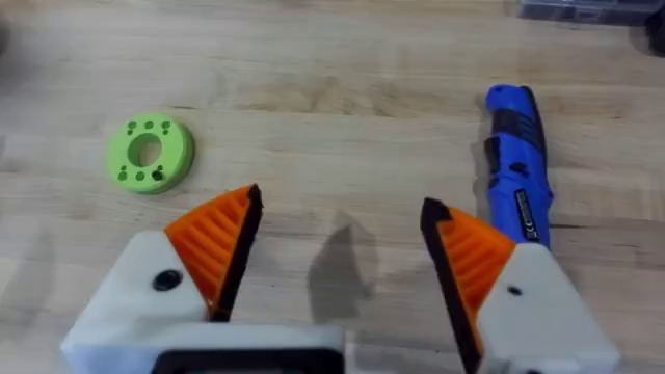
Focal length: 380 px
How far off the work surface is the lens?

about 0.374 metres

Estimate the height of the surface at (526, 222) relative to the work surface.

about 0.043 metres

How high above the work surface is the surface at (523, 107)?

about 0.036 metres

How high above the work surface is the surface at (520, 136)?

about 0.037 metres

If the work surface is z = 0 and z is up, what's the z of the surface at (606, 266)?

about 0.000 metres

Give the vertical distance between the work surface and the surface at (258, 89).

about 0.000 metres

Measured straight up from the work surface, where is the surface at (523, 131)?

about 0.037 metres

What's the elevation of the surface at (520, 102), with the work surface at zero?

about 0.036 metres

